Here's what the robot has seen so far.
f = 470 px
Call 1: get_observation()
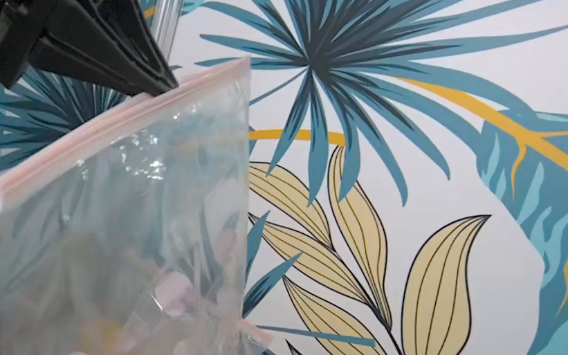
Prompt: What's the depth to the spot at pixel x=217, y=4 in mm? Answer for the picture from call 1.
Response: approximately 844mm

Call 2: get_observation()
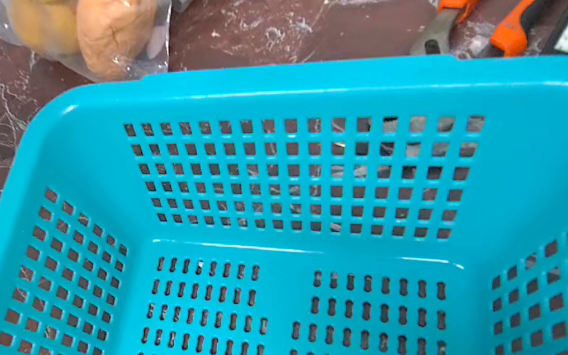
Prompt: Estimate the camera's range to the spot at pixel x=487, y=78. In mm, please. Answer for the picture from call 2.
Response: approximately 213mm

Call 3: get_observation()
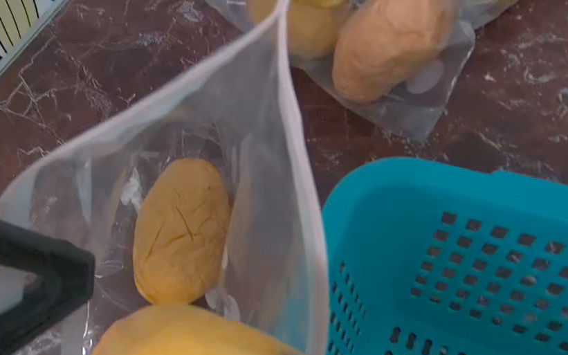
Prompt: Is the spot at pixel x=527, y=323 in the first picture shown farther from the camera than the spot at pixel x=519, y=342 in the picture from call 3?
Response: yep

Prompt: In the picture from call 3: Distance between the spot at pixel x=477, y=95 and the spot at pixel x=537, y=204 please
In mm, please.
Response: approximately 171mm

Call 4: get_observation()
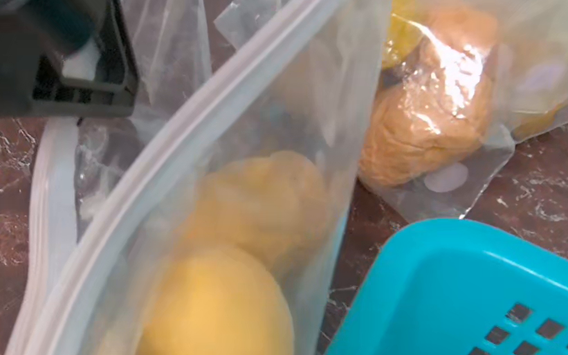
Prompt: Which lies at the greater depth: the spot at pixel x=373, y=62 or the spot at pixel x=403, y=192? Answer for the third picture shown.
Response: the spot at pixel x=373, y=62

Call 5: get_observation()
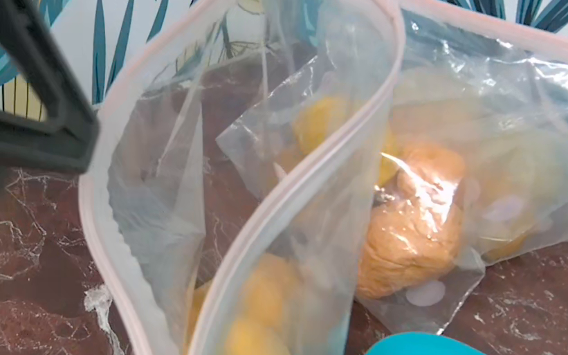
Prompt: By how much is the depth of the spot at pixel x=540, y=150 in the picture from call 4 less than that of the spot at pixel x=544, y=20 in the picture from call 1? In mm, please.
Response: 228mm

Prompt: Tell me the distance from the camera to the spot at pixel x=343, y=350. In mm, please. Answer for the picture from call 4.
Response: approximately 157mm

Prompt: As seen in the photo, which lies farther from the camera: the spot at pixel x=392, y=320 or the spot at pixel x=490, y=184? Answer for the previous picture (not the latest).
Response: the spot at pixel x=490, y=184

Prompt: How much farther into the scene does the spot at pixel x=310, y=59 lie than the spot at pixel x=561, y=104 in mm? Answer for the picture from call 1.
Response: approximately 139mm

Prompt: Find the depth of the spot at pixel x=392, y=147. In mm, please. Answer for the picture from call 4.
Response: approximately 312mm

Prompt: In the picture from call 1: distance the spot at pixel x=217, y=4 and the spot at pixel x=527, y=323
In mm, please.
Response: approximately 629mm

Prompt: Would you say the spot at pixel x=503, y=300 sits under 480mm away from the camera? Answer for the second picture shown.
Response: yep

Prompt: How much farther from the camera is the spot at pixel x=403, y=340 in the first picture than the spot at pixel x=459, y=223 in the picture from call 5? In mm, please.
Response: 328mm

